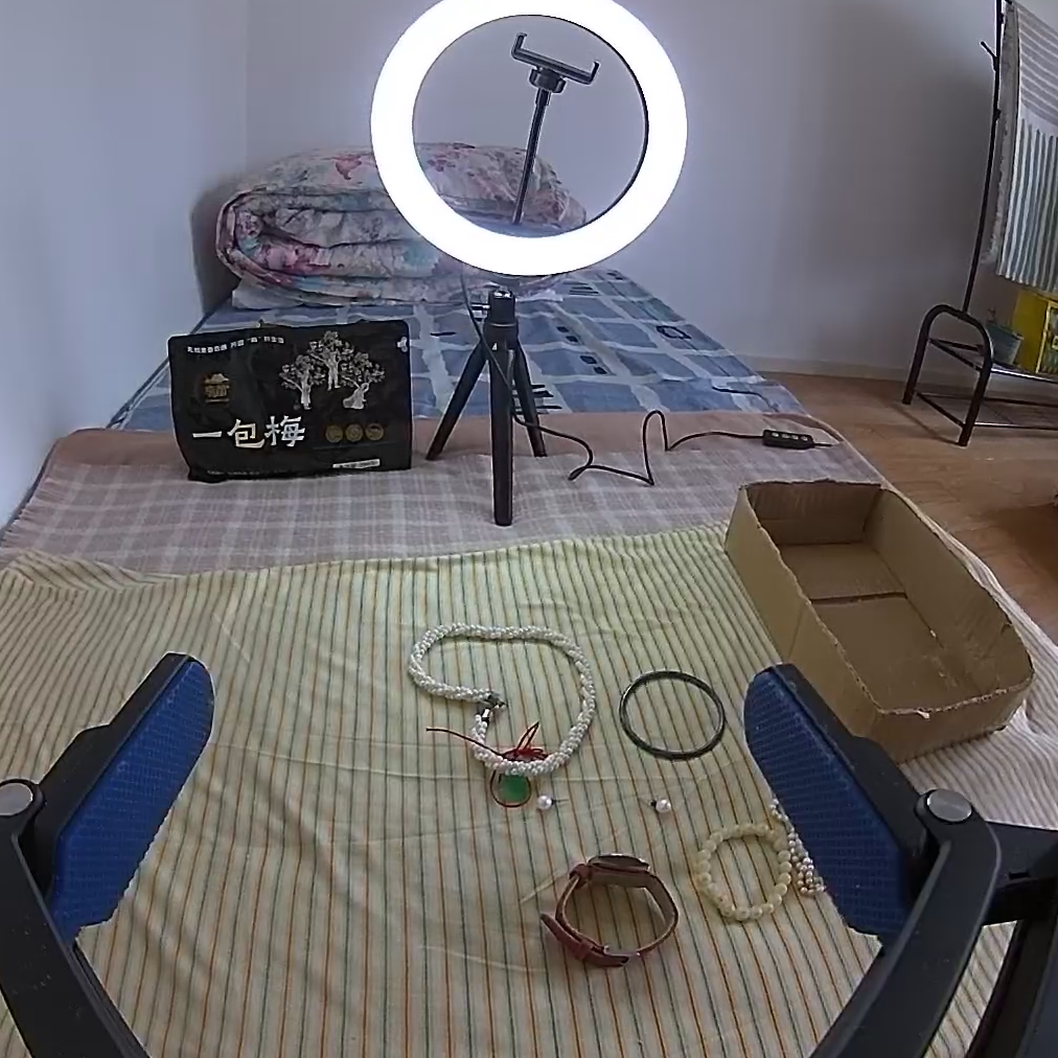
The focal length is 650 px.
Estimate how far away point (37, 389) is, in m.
0.573
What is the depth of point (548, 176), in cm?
116.1
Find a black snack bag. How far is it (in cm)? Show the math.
Pixel: (293, 403)
Opposite edges: (287, 326), (295, 477)
Apparent span = √((295 - 287)² + (477 - 326)²) = 151 px
Real span ≈ 14.5 cm
Depth = focal length × real span / apparent span = 650 × 14.5 / 151 = 62.4 cm
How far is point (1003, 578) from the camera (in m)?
0.994
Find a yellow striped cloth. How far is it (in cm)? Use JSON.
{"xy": [282, 868], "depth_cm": 27.5}
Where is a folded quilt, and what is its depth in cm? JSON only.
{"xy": [345, 240], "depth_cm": 117.5}
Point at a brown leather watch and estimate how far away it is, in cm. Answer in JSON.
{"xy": [612, 910], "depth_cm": 26.2}
